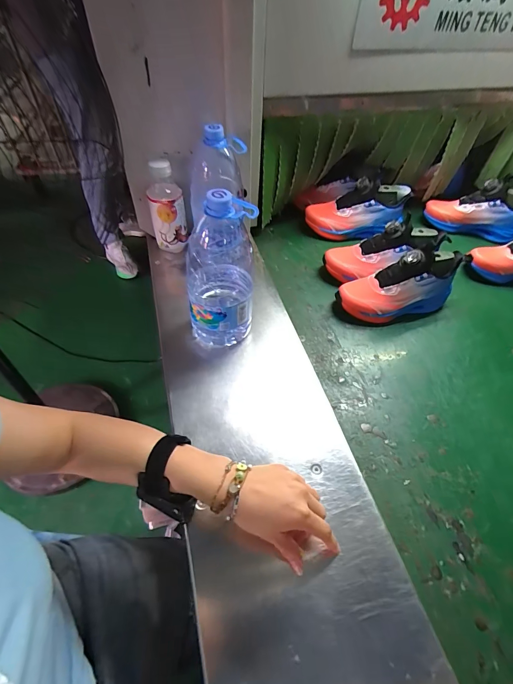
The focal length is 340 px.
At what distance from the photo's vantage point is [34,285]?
6.234 ft

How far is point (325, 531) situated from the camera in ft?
1.20

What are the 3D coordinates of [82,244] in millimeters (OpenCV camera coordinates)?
(-906, -506, 1770)

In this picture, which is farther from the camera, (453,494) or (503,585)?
(453,494)

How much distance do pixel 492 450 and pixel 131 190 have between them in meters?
0.77

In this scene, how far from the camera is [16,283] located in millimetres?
1890

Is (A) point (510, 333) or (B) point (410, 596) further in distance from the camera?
(A) point (510, 333)

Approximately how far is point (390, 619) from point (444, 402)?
1.075 feet

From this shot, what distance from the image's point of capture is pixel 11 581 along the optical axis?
0.735 feet

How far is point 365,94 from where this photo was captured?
0.67 m

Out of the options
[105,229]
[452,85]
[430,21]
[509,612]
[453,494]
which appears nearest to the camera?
[509,612]

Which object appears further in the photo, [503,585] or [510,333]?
[510,333]

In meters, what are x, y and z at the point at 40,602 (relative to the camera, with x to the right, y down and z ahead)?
(-0.160, 0.194, 0.253)

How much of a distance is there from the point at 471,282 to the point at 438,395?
35.7 cm

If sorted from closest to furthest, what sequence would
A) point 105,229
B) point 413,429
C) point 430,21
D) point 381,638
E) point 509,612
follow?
point 381,638, point 509,612, point 413,429, point 430,21, point 105,229

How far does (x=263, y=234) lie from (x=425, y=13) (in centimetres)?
47.7

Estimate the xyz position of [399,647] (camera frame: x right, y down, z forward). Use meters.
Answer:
(0.144, 0.308, 0.344)

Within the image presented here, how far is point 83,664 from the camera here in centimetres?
40.1

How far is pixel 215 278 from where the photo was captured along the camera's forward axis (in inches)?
21.87

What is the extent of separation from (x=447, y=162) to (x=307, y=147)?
371mm

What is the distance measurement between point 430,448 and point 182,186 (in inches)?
25.91

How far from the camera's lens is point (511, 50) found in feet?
2.21

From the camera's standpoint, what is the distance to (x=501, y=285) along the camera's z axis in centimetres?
76.4
